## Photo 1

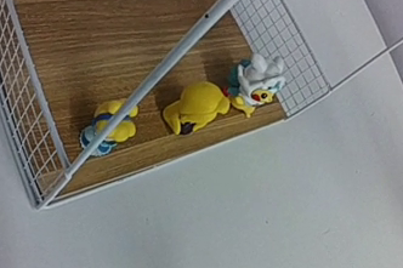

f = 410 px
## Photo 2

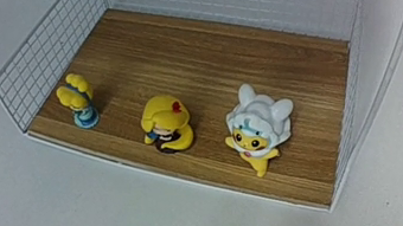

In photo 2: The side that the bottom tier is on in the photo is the left.
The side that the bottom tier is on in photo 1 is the left.
